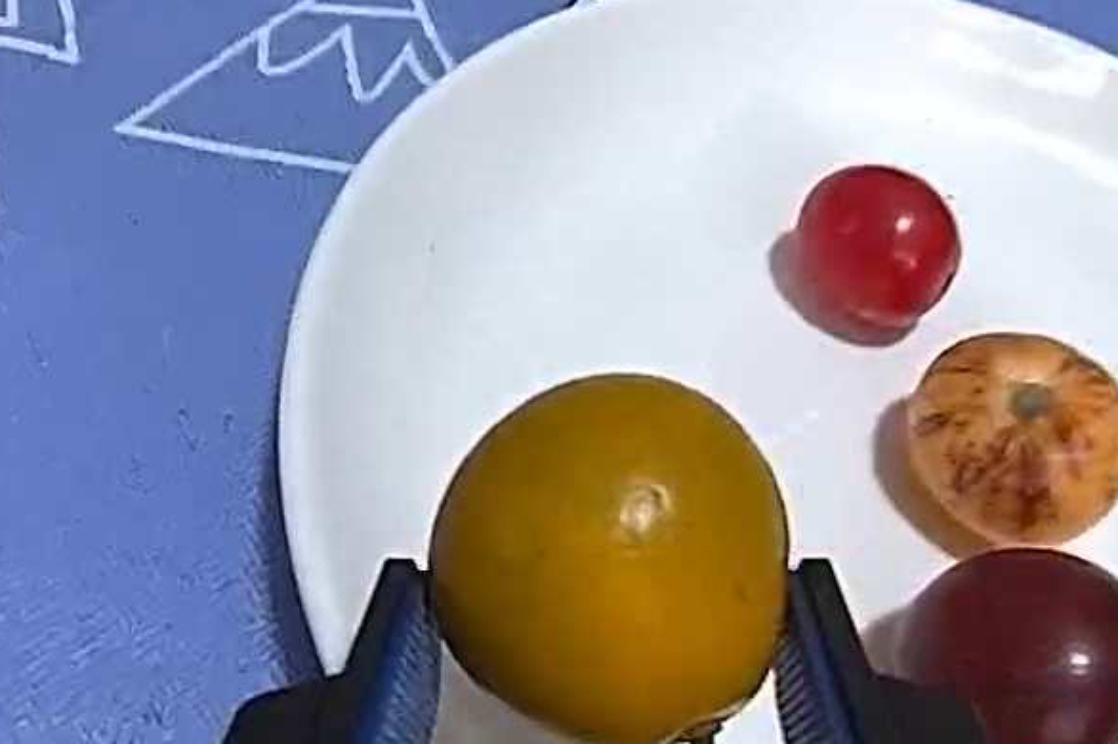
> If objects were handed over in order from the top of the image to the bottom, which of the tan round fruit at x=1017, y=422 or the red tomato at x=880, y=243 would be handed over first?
The red tomato.
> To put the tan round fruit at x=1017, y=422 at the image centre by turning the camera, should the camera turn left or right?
Right.
